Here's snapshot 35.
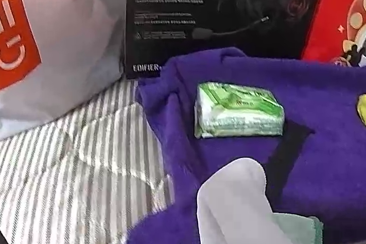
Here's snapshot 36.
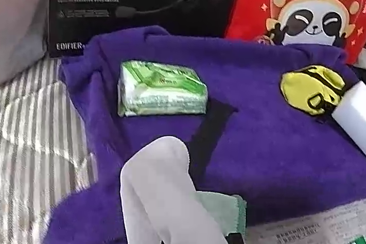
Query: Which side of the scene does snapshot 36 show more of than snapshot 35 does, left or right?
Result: Right
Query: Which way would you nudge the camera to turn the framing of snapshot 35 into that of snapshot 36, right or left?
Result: Right
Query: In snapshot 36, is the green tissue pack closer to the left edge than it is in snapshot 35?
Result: Yes
